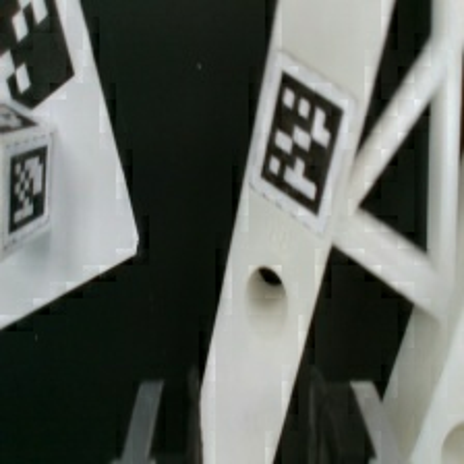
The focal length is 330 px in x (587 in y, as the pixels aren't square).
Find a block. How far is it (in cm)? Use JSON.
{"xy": [25, 143], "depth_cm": 14.0}
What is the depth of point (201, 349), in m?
0.156
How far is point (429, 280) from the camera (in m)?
0.116
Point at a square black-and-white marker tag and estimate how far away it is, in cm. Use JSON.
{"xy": [301, 148], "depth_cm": 10.4}
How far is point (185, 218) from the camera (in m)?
0.148
